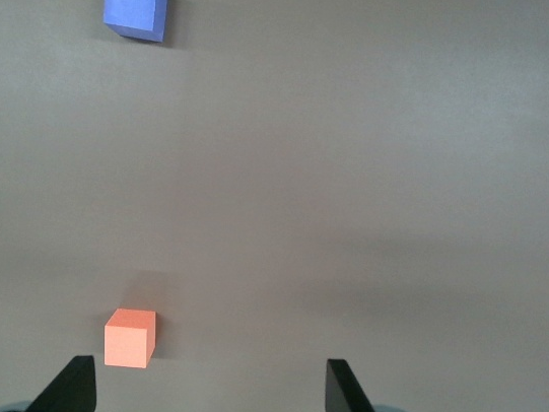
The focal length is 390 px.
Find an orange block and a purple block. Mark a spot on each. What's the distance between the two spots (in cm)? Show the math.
Orange block: at (131, 338), depth ≈ 55.9 cm
Purple block: at (135, 9), depth ≈ 46.0 cm
Difference in the image plane ≈ 41.8 cm
Depth difference = 55.9 - 46.0 = 9.9 cm
Straight-line distance = √(difference in the image plane² + depth difference²) = √(41.8² + 9.9²) = 43.0 cm
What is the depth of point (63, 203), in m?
0.574
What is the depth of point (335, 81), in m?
0.534
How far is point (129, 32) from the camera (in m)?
0.494
